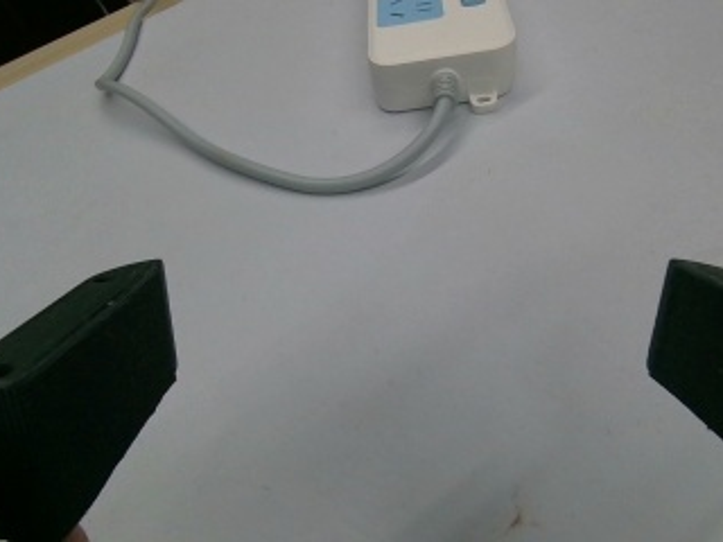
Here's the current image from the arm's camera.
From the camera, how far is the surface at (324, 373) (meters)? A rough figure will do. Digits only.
0.18
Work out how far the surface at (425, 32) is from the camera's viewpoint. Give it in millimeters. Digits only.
240
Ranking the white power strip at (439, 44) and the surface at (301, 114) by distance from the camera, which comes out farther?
surface at (301, 114)
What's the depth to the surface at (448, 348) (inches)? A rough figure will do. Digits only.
7
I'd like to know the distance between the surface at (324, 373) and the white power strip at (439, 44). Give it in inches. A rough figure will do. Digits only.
6
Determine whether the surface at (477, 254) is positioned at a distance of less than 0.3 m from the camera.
yep
